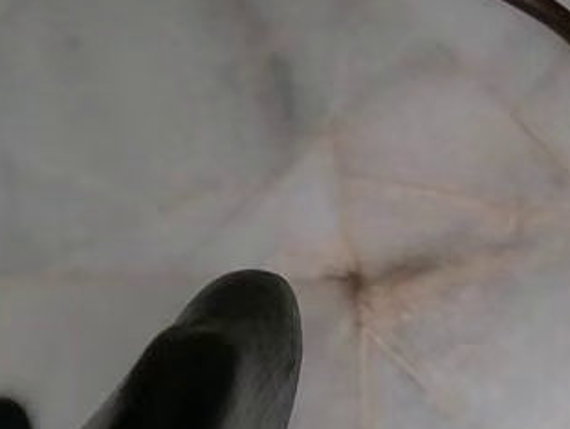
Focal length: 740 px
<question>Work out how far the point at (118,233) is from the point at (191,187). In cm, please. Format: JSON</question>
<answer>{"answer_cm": 7.9}</answer>
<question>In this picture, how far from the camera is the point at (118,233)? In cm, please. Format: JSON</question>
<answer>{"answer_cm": 71.7}</answer>
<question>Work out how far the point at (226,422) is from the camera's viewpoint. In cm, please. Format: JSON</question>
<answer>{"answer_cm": 6.8}</answer>
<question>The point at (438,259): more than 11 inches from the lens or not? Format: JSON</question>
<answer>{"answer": true}</answer>
